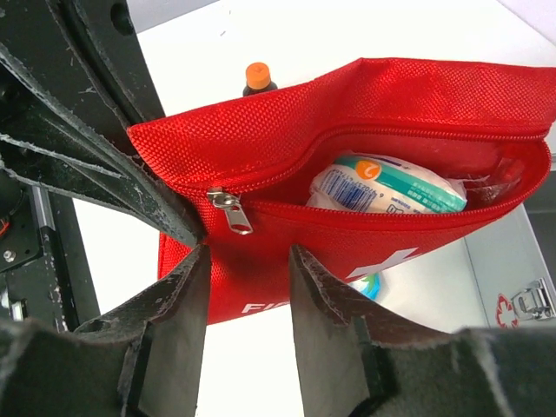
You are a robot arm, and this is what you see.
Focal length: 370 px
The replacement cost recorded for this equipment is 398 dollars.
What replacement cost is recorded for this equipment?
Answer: The recorded replacement cost is 398 dollars.
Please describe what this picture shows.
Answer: A black robotic gripper is positioned at an open red zippered pouch containing a white-and-teal packet, above a white surface.
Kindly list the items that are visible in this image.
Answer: Red pouch, white-and-teal packet, orange-capped bottle, metal latch, black gripper
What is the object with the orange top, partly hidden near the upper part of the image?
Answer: A dark bottle
depth check: the spot at (180, 201) beyond the spot at (314, 190)?
Answer: Nope.
